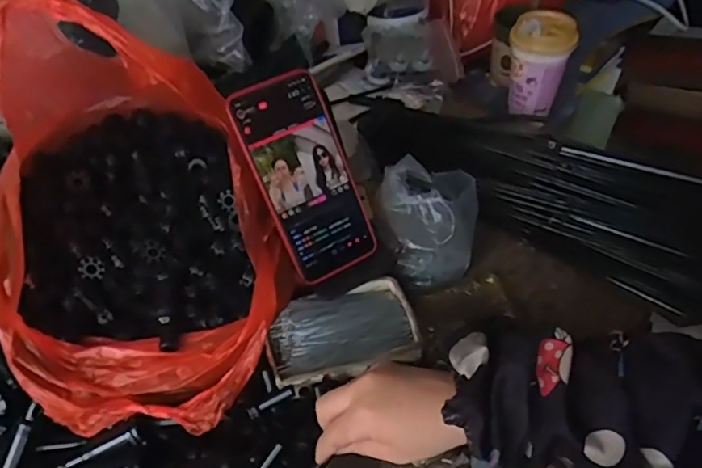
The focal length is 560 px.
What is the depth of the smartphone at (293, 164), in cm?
46.3
